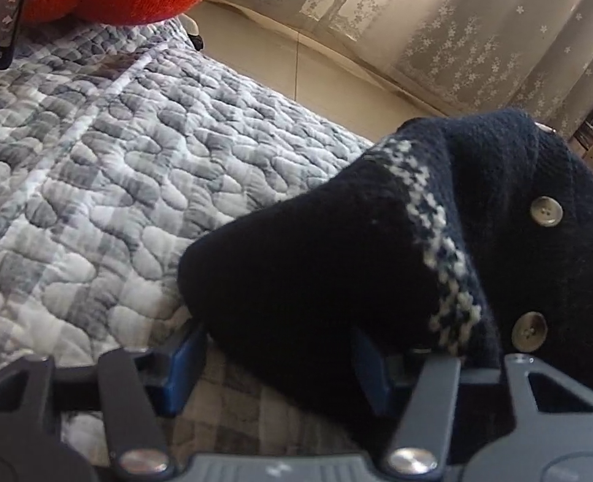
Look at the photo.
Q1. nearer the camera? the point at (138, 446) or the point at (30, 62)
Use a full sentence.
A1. Between the point at (138, 446) and the point at (30, 62), the one more in the foreground is the point at (138, 446).

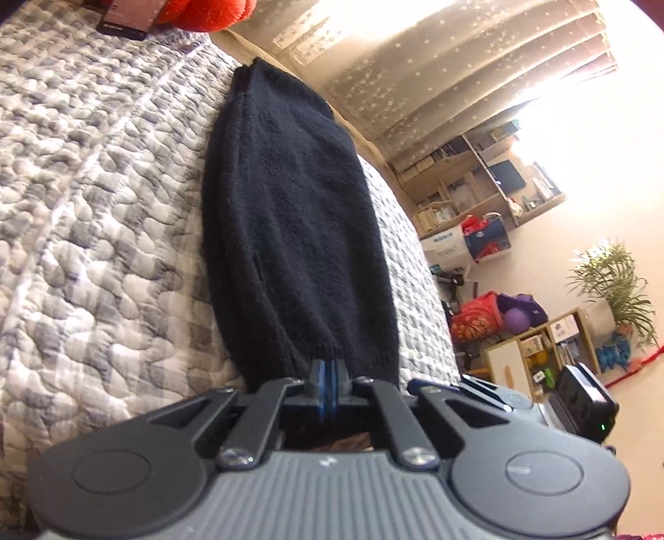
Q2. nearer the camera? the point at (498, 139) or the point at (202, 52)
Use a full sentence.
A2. Between the point at (498, 139) and the point at (202, 52), the one more in the foreground is the point at (202, 52).

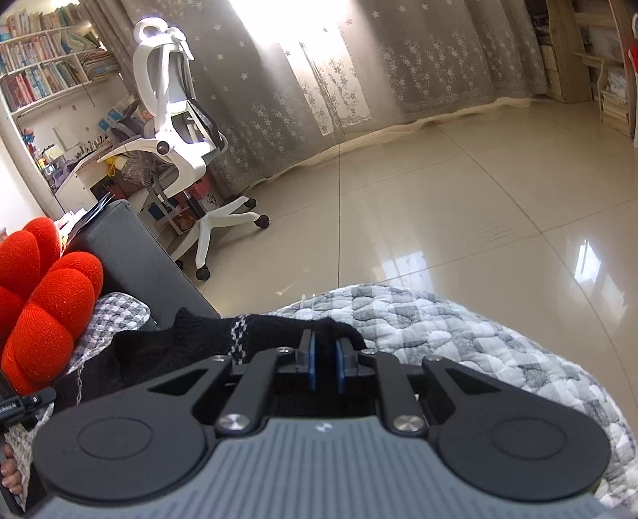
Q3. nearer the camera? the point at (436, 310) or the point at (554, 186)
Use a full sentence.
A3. Between the point at (436, 310) and the point at (554, 186), the one more in the foreground is the point at (436, 310).

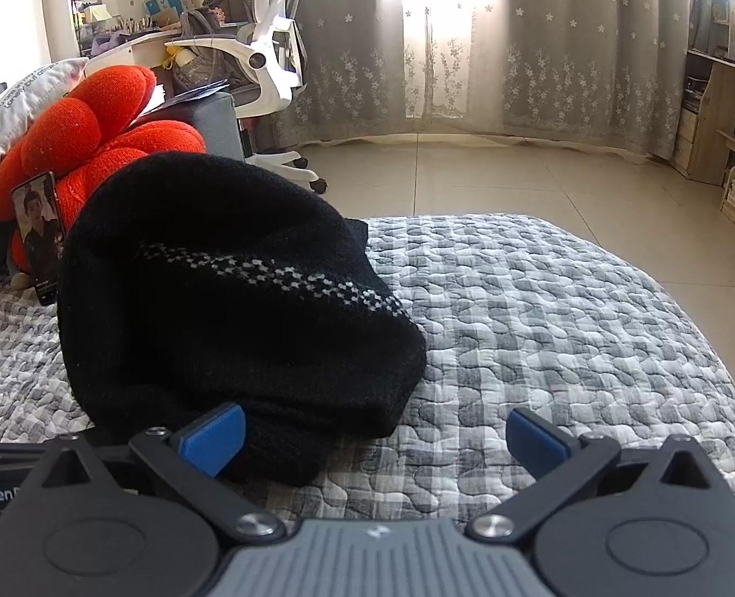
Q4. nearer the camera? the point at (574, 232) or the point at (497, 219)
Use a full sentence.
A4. Between the point at (574, 232) and the point at (497, 219), the one more in the foreground is the point at (497, 219).

